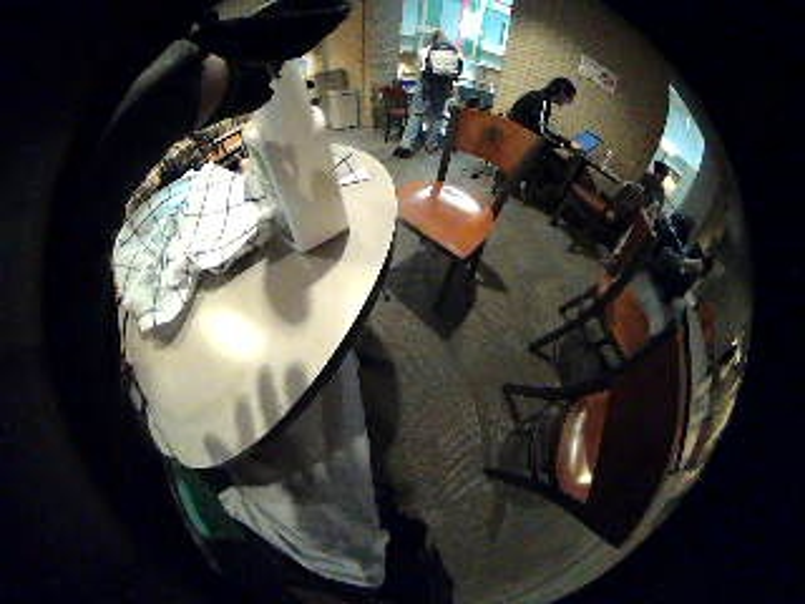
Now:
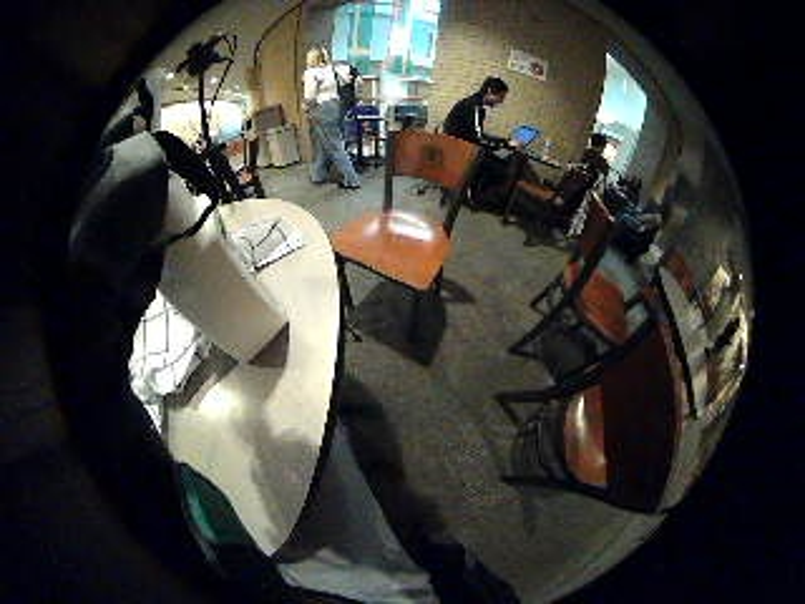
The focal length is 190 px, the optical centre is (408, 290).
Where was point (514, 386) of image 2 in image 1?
[523, 381]
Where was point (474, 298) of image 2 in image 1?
[506, 288]
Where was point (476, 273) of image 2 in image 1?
[513, 265]
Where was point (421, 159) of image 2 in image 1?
[481, 138]
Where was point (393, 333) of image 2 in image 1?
[421, 300]
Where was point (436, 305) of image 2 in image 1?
[468, 285]
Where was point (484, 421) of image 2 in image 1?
[485, 408]
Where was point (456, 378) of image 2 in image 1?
[470, 358]
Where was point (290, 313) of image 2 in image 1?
[352, 221]
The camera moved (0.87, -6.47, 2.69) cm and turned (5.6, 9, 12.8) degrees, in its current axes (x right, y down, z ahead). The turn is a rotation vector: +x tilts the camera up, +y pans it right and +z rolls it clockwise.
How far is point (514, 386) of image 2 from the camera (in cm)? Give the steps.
Match in image 1: (523, 381)
Lens distortion: too large to triangulate
Estimated depth ~ 79.4 cm
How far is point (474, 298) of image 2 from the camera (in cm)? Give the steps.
Match in image 1: (506, 288)
Lens distortion: small
Corrected for the turn = (506, 288) rotated by (-5.6, -9, -12.8) degrees = (470, 289)
Shift in y = 289 - 298 = -9 px, too small to triangulate
Estimated depth ~ 110.0 cm
